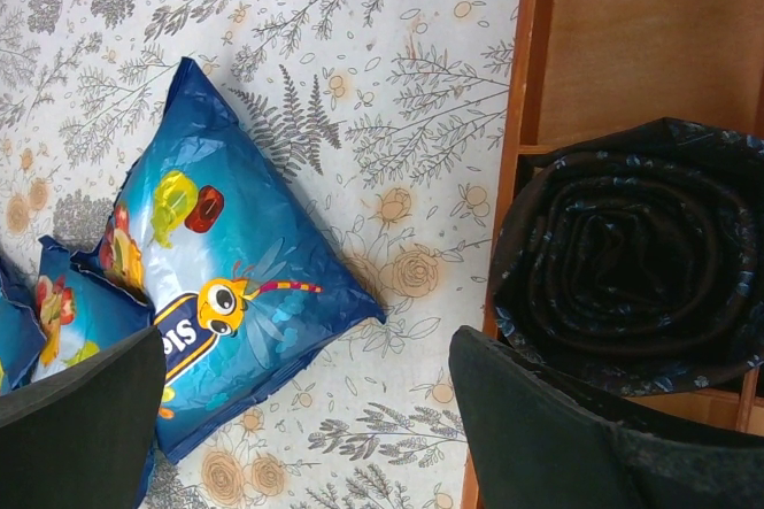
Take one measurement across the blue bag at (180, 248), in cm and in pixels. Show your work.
True size ≈ 16.9 cm
Edge pixels: (128, 173), (277, 388)
Size in pixels = √((277 - 128)² + (388 - 173)²) = 262 px
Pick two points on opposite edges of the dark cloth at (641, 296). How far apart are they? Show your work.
True size ≈ 8.6 cm
Edge pixels: (641, 126), (641, 394)
Size in pixels = 394 - 126 = 268 px
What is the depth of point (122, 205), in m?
0.328
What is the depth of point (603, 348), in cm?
18.1
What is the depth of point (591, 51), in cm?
22.4
